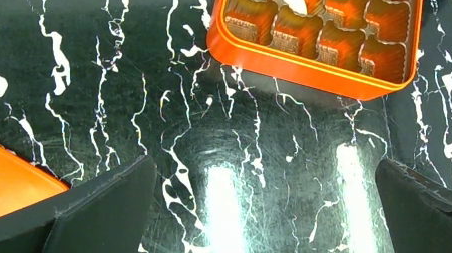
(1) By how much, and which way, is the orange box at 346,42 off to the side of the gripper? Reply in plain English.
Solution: To line the gripper up with the orange box at 346,42, it needs to move 7.2 cm to the right.
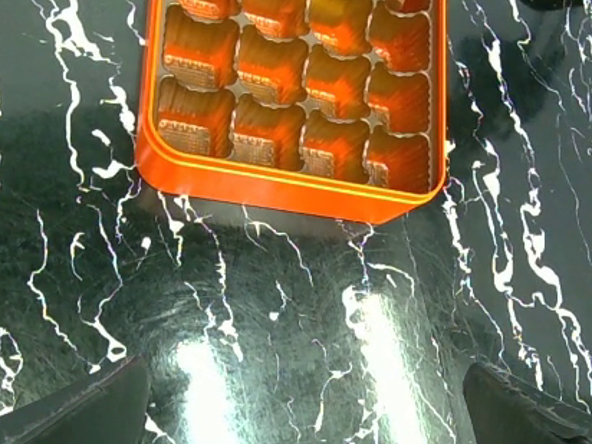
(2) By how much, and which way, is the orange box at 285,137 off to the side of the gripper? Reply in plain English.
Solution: To line the gripper up with the orange box at 285,137, it needs to move 1.7 cm to the left.
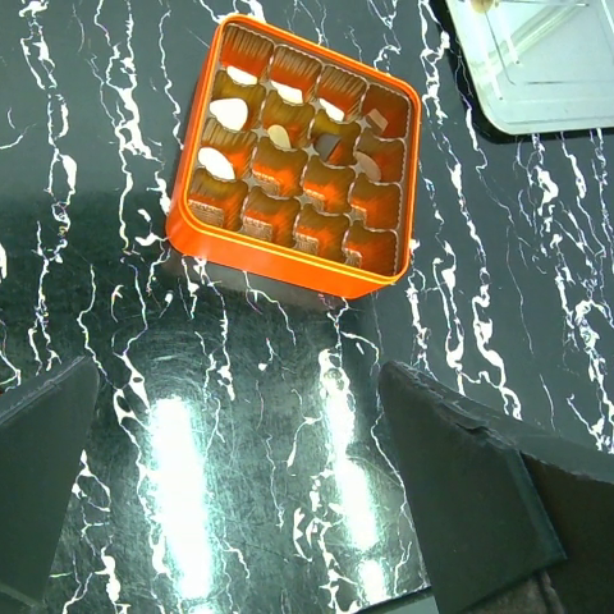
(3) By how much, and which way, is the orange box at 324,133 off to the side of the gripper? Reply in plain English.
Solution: To line the gripper up with the orange box at 324,133, it needs to move 6.7 cm to the right.
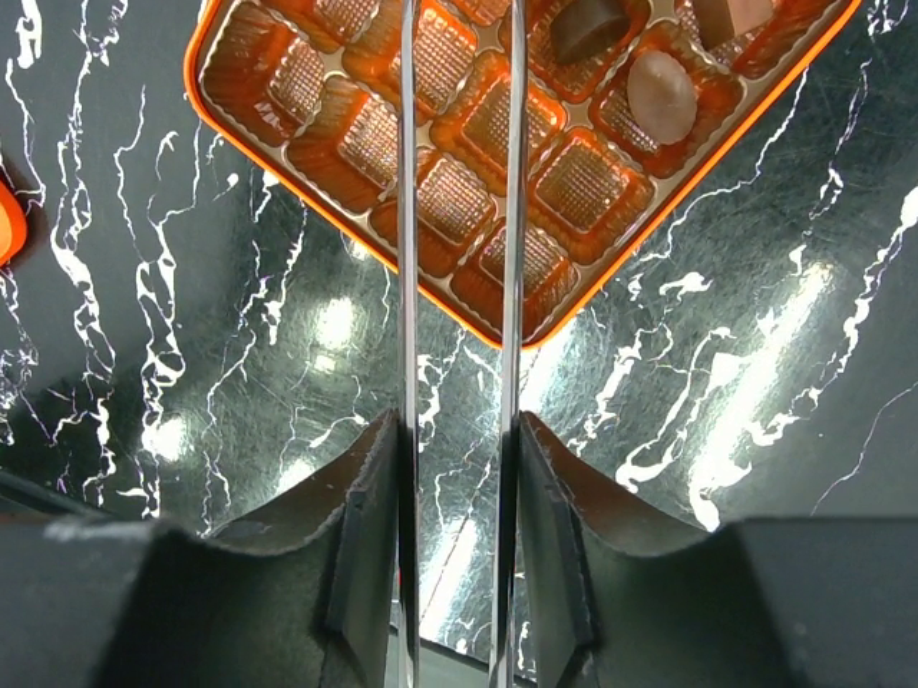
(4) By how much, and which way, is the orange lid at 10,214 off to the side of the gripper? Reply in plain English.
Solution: To line the gripper up with the orange lid at 10,214, it needs to move 25.1 cm to the left.
